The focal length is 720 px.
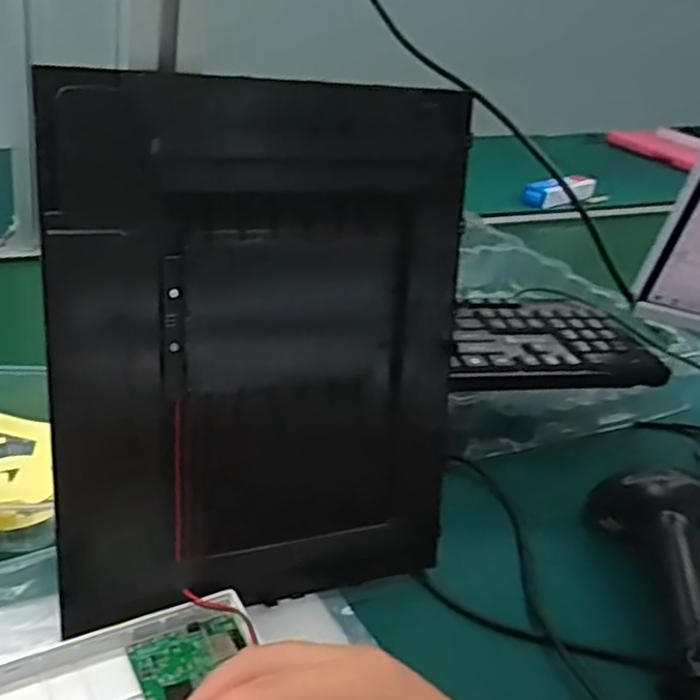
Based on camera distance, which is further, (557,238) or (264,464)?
(557,238)

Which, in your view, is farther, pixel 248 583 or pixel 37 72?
pixel 248 583

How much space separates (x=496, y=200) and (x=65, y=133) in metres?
1.049

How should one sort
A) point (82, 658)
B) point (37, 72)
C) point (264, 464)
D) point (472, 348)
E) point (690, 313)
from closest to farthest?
point (37, 72)
point (82, 658)
point (264, 464)
point (472, 348)
point (690, 313)

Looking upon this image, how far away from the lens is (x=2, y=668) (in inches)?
13.47

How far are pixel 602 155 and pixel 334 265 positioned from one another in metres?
1.466

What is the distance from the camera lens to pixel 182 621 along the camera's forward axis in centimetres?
39.3

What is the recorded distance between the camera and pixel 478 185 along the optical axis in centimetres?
130.0

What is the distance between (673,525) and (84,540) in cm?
37.6

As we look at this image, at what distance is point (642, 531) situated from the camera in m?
0.537

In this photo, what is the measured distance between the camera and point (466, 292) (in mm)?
906

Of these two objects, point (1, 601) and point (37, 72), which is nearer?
point (37, 72)

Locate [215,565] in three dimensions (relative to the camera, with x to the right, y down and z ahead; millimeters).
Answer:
(-78, 123, 405)

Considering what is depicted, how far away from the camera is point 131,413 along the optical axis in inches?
14.21

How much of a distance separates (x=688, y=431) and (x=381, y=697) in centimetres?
59.1

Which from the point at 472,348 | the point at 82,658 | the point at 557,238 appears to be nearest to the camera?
the point at 82,658

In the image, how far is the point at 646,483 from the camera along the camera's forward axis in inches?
21.36

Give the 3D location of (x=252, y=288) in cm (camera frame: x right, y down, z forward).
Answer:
(-5.3, -3.2, 38.4)

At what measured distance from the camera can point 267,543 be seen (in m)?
0.423

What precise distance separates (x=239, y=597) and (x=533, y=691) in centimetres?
18.2

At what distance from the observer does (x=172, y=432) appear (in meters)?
0.375

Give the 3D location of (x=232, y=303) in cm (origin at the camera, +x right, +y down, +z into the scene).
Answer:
(-6.3, -2.4, 37.7)

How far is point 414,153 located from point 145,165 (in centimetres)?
15.6
